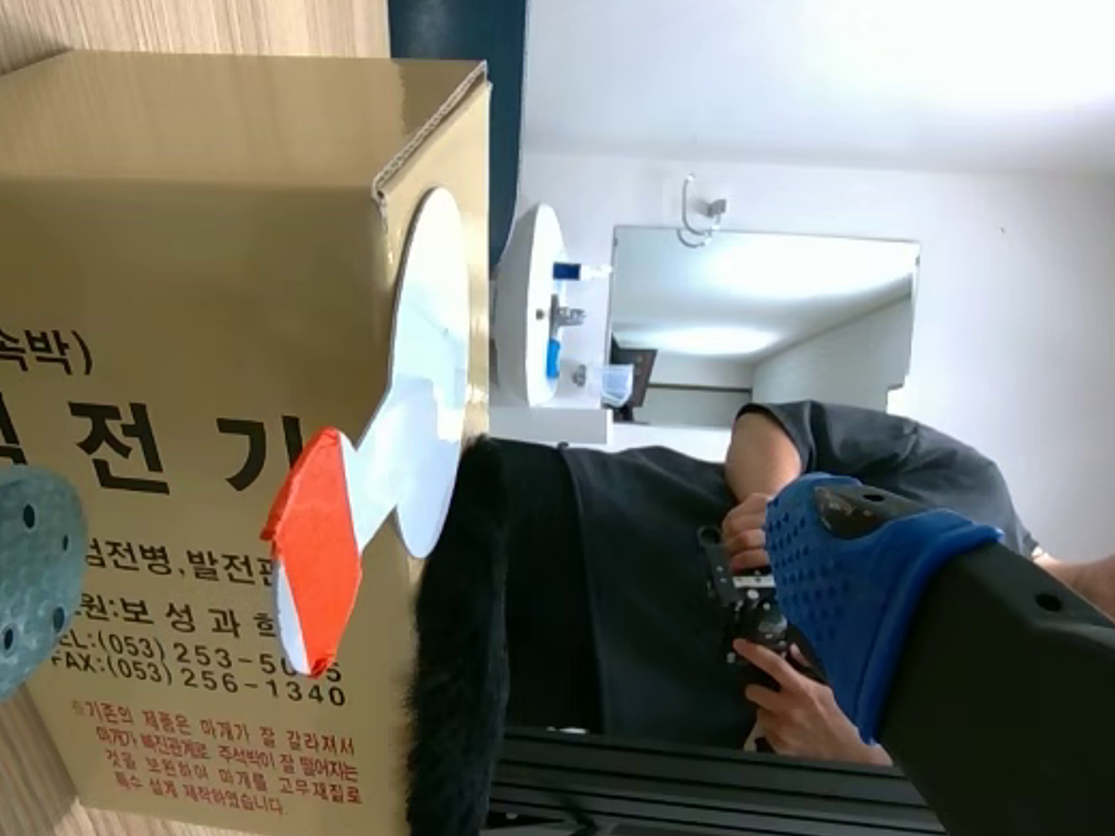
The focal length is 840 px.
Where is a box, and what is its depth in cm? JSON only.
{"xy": [116, 266], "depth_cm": 13.8}
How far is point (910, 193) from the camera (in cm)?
258.2
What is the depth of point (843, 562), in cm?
9.5
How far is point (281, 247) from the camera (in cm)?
13.1
